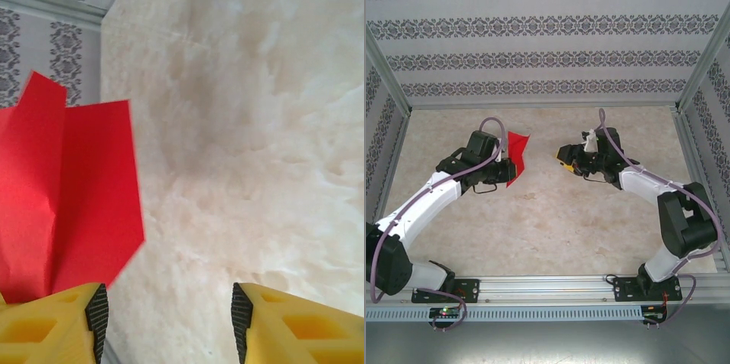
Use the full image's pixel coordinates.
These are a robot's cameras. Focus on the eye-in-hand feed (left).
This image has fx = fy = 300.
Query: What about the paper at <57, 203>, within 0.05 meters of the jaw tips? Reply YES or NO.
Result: NO
